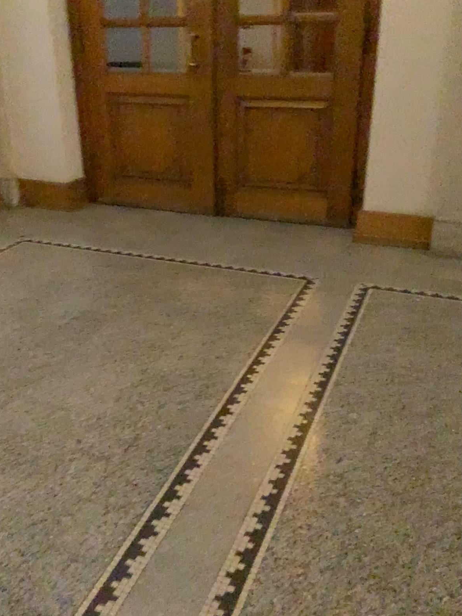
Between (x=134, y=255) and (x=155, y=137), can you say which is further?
(x=155, y=137)

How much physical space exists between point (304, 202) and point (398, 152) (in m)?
0.84

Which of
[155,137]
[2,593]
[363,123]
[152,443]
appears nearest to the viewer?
[2,593]

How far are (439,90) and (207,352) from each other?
2.17 meters

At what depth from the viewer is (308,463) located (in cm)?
219

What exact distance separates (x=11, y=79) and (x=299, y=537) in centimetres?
416

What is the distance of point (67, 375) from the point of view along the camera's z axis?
269cm

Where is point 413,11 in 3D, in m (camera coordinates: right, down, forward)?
(1.07, -1.73, 3.58)

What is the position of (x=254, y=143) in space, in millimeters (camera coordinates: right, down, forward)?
(177, -1204, 4504)

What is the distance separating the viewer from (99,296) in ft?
11.3

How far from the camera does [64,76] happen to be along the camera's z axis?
15.5ft

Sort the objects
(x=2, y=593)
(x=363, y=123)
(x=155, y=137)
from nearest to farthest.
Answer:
1. (x=2, y=593)
2. (x=363, y=123)
3. (x=155, y=137)

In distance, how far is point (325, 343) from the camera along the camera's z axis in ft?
9.74

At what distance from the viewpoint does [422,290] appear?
11.5 feet

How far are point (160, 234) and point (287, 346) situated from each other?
180 centimetres

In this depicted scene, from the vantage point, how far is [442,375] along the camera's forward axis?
2701mm

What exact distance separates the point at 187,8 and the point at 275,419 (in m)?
3.19

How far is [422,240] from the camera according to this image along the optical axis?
158 inches

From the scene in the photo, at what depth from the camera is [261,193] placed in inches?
183

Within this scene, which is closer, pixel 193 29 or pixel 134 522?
pixel 134 522

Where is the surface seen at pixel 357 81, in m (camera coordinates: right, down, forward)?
(0.85, -1.51, 4.10)

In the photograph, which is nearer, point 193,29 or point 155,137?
point 193,29

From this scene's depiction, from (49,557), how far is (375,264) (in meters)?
2.72
